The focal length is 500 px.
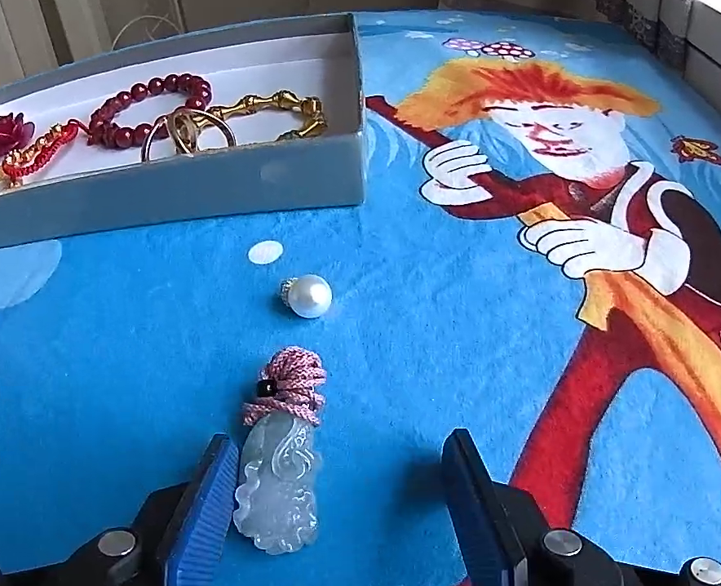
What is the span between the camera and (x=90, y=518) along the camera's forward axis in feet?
0.38

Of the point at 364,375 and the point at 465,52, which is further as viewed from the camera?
the point at 465,52

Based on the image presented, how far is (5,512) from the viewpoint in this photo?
0.376ft

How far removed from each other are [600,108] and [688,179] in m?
0.07

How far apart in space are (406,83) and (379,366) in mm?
194

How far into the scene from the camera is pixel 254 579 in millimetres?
106

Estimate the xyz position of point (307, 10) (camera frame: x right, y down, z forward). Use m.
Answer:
(-0.091, -0.508, 0.798)

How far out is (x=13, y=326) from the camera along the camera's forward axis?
16.6 centimetres

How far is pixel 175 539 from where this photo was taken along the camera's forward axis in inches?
2.82

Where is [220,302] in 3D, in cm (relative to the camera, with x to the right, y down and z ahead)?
(-4.7, 0.3, 16.6)

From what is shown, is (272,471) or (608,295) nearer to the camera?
(272,471)

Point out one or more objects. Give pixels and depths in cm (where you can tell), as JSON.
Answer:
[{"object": "pink cord", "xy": [290, 388]}, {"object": "shallow grey cardboard tray", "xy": [129, 208], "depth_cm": 18.9}]

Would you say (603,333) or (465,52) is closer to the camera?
(603,333)

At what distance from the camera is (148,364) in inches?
5.92

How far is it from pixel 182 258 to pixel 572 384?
14.4cm

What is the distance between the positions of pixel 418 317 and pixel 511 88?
0.18 meters

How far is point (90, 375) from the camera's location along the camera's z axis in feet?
0.49

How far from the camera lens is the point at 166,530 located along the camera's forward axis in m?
0.07
